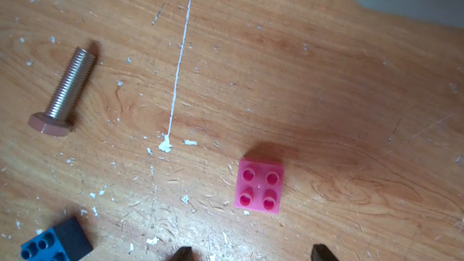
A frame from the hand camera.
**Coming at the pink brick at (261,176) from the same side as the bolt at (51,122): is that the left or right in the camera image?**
left

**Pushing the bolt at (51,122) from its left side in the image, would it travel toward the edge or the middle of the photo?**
the middle

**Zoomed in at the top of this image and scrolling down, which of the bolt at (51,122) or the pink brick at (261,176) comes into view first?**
the bolt

